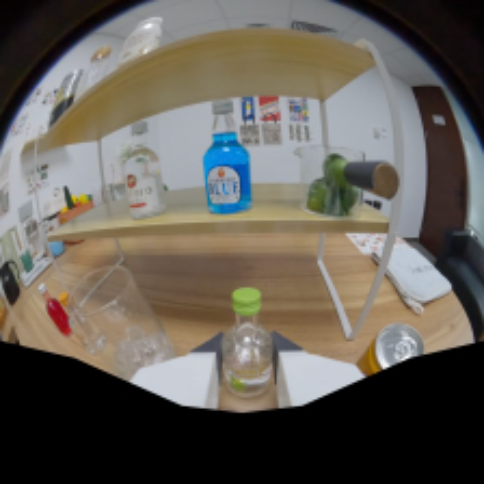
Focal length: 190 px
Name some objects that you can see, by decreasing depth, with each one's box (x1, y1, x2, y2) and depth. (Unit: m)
1. clear glass bottle: [123, 121, 166, 218], 0.149 m
2. clear glass pitcher: [71, 266, 175, 380], 0.135 m
3. clear glass bottle: [203, 99, 253, 214], 0.133 m
4. green lime: [307, 179, 328, 212], 0.133 m
5. clear glass pitcher: [294, 145, 365, 218], 0.126 m
6. green lime: [339, 186, 359, 214], 0.122 m
7. green lime: [324, 153, 348, 188], 0.115 m
8. wooden muddler: [344, 162, 400, 199], 0.070 m

